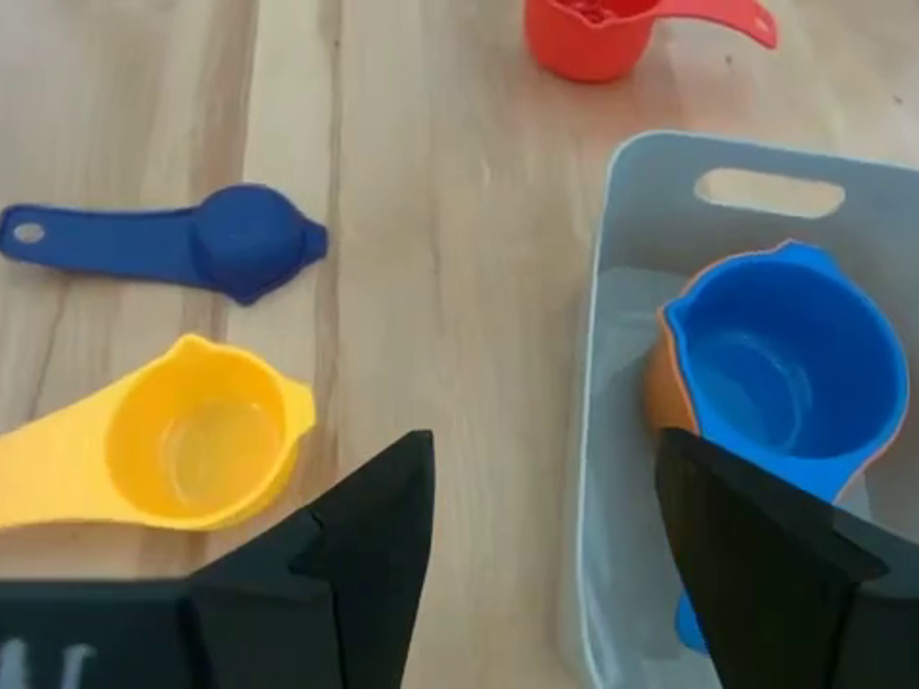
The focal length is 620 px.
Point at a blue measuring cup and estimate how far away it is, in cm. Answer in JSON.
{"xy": [776, 372], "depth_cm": 24.7}
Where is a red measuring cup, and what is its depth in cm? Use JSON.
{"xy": [588, 35], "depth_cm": 30.6}
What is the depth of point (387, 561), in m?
0.074
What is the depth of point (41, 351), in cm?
25.3
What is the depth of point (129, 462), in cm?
21.4
